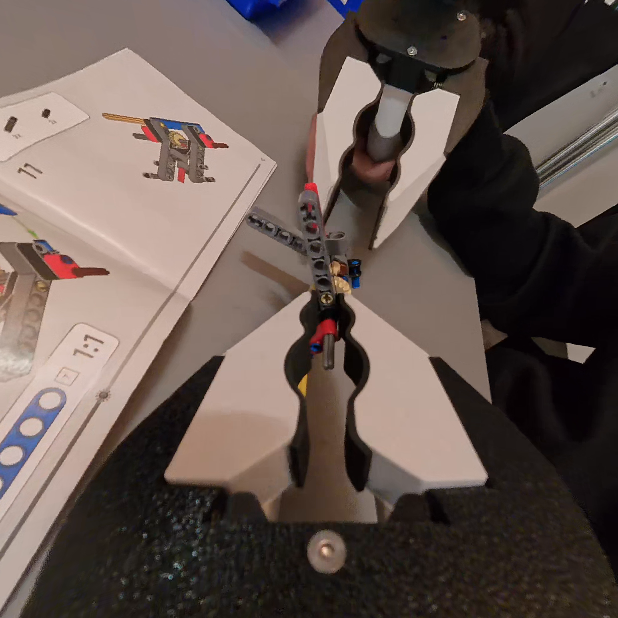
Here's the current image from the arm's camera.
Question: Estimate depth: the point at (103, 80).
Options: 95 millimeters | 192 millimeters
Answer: 192 millimeters

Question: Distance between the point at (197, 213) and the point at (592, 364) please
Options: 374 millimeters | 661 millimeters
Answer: 374 millimeters

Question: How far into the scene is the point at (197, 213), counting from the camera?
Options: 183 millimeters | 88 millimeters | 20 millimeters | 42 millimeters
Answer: 183 millimeters

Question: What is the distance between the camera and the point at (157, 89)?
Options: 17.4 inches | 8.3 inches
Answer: 8.3 inches

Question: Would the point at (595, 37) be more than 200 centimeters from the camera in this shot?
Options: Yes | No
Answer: No

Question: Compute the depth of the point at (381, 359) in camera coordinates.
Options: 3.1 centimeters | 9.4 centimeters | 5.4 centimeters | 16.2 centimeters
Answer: 9.4 centimeters

